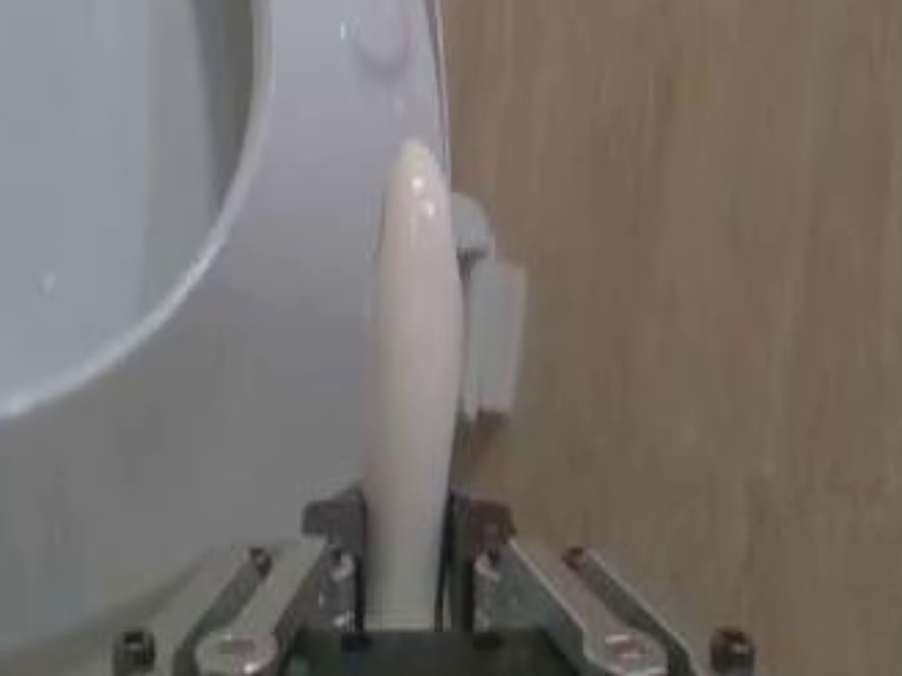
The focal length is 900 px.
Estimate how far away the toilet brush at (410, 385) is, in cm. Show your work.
Actual size ≈ 1.7 cm
Edges: (372, 383), (460, 388)
Apparent size = √((460 - 372)² + (388 - 383)²) = 88 px
Depth = focal length · actual size / apparent size = 900 · 1.7 / 88 = 17.4 cm
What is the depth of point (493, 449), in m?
0.803
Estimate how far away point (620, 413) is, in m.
0.705
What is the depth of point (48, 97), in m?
0.357
